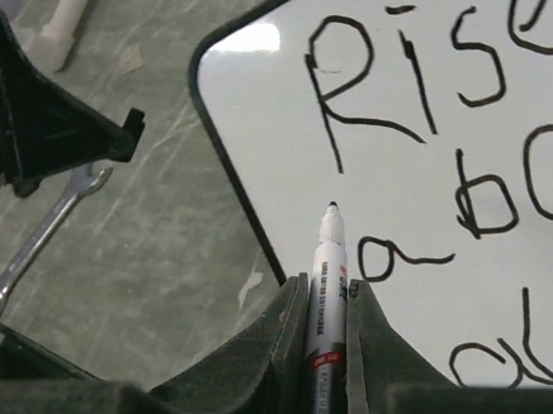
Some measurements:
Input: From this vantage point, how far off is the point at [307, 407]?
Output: Maybe 9.8 centimetres.
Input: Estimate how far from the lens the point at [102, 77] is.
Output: It's about 63.5 centimetres away.
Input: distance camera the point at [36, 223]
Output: The camera is 62.4 centimetres from the point at [36, 223].
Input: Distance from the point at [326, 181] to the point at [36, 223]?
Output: About 45.0 centimetres, straight-line.
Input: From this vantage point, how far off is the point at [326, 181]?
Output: It's roughly 27.2 centimetres from the lens.
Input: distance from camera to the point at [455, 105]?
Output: The depth is 24.0 centimetres.
